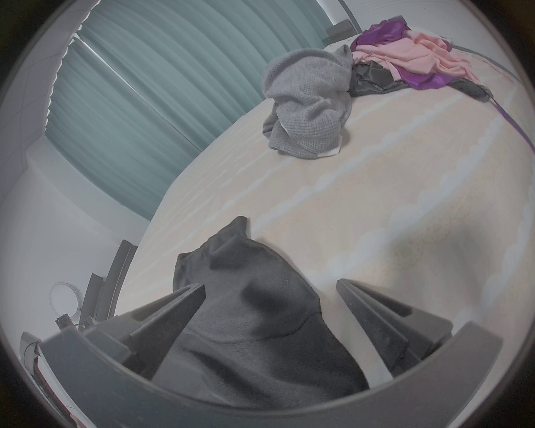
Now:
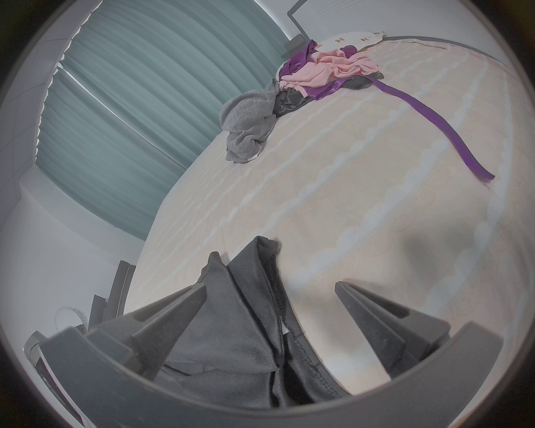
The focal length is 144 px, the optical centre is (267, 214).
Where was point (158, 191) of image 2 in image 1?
[169, 172]
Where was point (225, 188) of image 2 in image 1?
[267, 200]
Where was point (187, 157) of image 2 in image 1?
[205, 138]
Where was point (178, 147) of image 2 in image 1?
[196, 128]
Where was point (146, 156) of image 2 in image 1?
[160, 133]
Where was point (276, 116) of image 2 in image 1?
[350, 95]
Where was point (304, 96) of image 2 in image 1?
[395, 79]
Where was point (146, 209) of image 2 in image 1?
[155, 189]
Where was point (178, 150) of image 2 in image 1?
[195, 130]
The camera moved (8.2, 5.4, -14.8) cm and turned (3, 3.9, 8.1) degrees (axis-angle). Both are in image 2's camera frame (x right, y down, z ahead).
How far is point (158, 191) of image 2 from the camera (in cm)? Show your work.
In image 1: (169, 172)
Lens distortion: too large to triangulate
Depth by eye ~ 160.5 cm
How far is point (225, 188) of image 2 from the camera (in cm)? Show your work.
In image 1: (267, 200)
Lens distortion: small
Without the rotation = (267, 200) rotated by (-3, -3.9, -8.1) degrees = (256, 208)
Parallax in x = 256 - 225 = 31 px
Pixels from centre = 256 - 267 = -11 px
Depth = (focal length * move right - pixels from centre * move ahead) / parallax = (144 * 8.2 - (-11) * (-14.8)) / 31 = (1180.8 - 162.8) / 31 = 1018 / 31 = 32.8 cm
